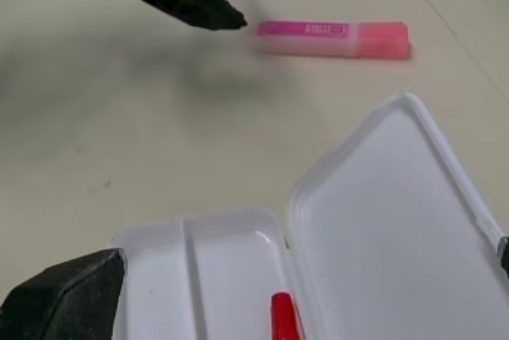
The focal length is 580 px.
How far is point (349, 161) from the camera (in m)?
0.26
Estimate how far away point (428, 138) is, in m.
0.22
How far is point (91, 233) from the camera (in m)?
0.30
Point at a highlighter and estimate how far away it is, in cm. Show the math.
Location: (373, 39)
Edges: (255, 38), (408, 41)
Size in pixels = sqrt((408 - 255)^2 + (41 - 38)^2) = 153 px
True size: about 10.2 cm
Distance from the camera = focal length * true size / size in pixels = 580 * 10.2 / 153 = 38.7 cm
